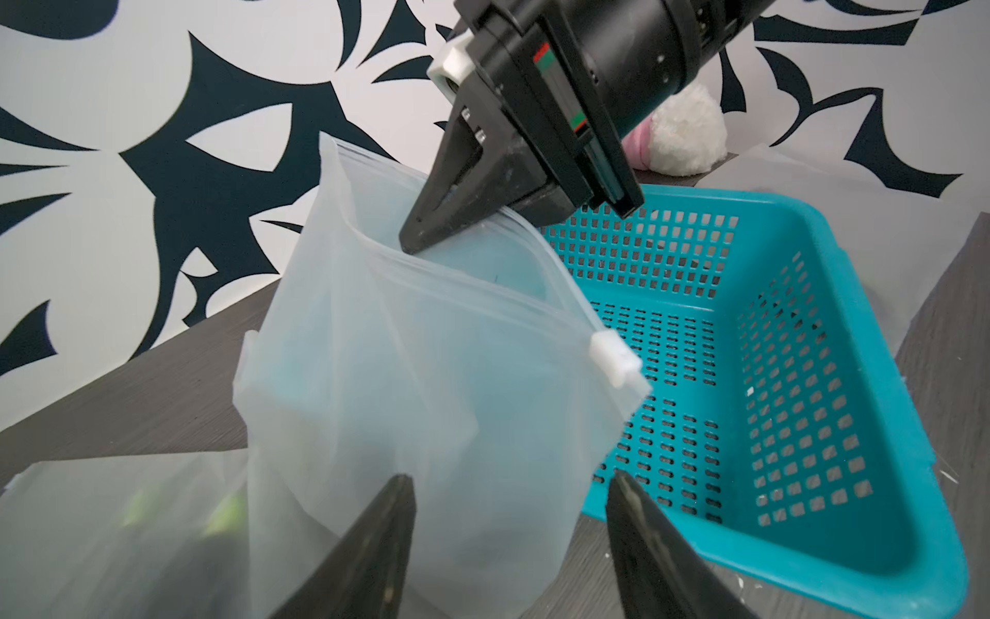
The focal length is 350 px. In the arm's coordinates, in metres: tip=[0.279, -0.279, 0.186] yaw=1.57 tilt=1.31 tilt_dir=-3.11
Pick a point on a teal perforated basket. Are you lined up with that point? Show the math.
Teal perforated basket: at (775, 445)
Spot straight below the gripper: (538, 610)
Gap right in the picture ≈ 0.157 m
Gap up in the picture ≈ 0.067 m
Picture right, in the arm's axes = (cos(yaw), sin(yaw)) = (cos(1.57), sin(1.57)) = (0.001, 1.000)
Picture up, in the arm's axes = (-sin(yaw), cos(yaw)) = (-1.000, 0.001)
Move = gap right × picture right + gap up × picture up = 0.157 × (0.001, 1.000) + 0.067 × (-1.000, 0.001) = (-0.067, 0.157) m
Goal = tip + move = (0.279, -0.279) + (-0.067, 0.157) = (0.212, -0.122) m
Length of the move = √((-0.067)² + 0.157²) = 0.171 m
Lined up (within 0.02 m)? 0.171 ≥ 0.02, so no
